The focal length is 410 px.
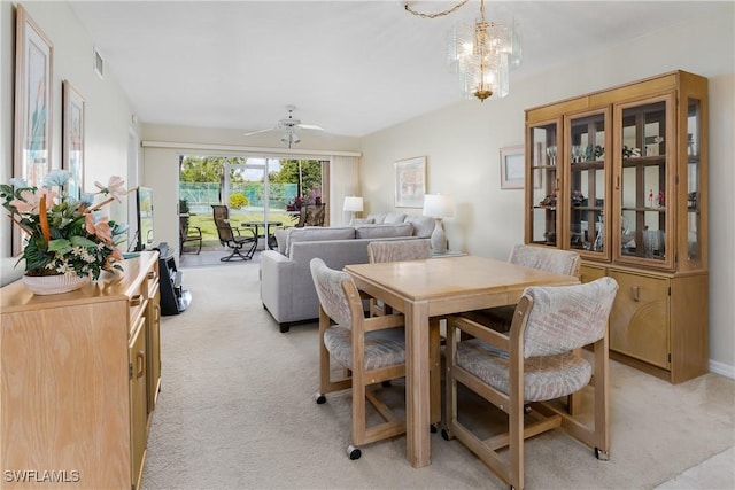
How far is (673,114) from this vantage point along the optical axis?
2.64 meters

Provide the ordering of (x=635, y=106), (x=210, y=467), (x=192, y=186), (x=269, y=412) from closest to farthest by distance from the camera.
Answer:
(x=210, y=467) < (x=269, y=412) < (x=635, y=106) < (x=192, y=186)

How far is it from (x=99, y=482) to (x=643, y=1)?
3.78 metres

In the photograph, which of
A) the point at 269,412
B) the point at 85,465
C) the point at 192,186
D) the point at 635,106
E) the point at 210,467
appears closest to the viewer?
the point at 85,465

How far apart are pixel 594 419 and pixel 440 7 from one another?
2.62 metres

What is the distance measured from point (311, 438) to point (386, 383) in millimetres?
733

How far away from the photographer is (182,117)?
642cm

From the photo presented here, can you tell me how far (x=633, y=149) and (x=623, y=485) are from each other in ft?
7.28

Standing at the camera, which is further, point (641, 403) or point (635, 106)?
point (635, 106)

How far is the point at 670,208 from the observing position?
2676 millimetres

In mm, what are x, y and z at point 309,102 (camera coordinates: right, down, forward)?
(-752, -1845, 5371)

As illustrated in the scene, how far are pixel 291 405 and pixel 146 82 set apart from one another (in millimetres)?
3941

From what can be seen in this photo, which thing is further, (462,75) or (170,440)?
(462,75)

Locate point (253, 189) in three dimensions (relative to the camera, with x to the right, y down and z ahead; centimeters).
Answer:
(-220, -106, 797)

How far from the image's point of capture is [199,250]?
26.2 feet

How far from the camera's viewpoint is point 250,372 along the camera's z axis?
284 cm

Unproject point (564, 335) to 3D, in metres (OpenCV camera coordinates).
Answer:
(0.77, 0.35, 1.61)

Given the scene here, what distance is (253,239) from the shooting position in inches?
316

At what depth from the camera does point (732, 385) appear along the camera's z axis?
2646 mm

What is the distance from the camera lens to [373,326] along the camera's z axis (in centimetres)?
192

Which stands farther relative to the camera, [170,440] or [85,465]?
[170,440]

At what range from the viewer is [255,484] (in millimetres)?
1705

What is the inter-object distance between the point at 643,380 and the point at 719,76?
208 centimetres
